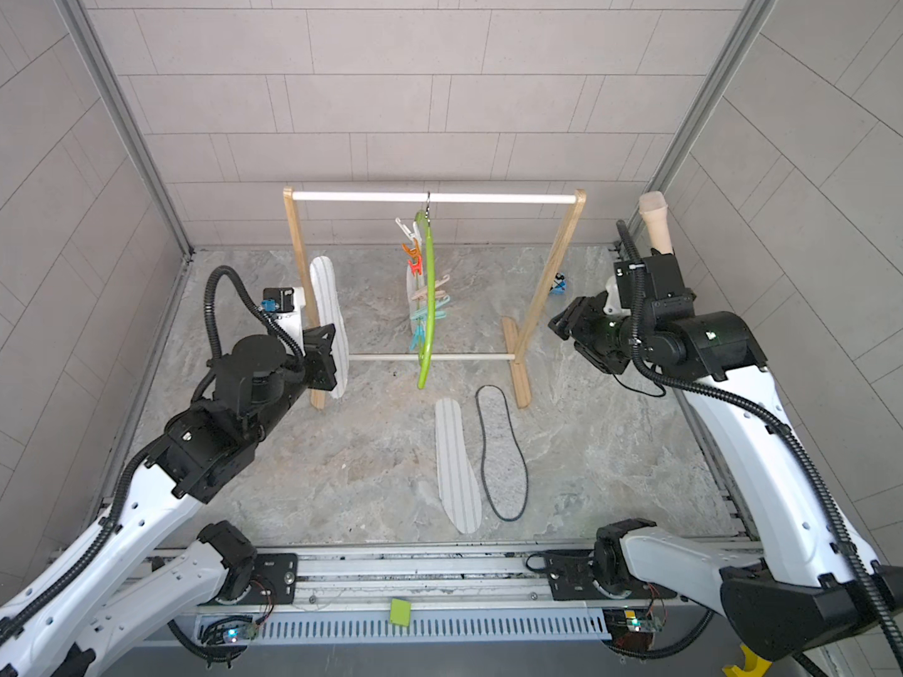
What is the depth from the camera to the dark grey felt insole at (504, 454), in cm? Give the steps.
True span ≈ 24.9 cm
Edges: (499, 387), (508, 522)
Span in the image = √((508 - 499)² + (522 - 387)²) = 135 px
Focal length ≈ 460 px
Depth = focal length · true span / span in the image = 460 · 24.9 / 135 = 84.8 cm
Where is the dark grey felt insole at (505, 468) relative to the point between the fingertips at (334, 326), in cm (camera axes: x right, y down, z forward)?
29.7, 27.7, 17.0
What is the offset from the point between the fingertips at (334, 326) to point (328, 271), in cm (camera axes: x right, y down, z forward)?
-0.6, -8.1, -2.1
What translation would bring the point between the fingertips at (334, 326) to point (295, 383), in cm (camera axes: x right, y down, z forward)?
-3.4, 5.8, -12.0
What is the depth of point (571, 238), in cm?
71.6
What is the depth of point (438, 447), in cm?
88.3
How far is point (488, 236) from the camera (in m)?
1.248
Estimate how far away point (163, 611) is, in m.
0.543
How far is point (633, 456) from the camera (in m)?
0.870
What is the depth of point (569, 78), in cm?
92.5
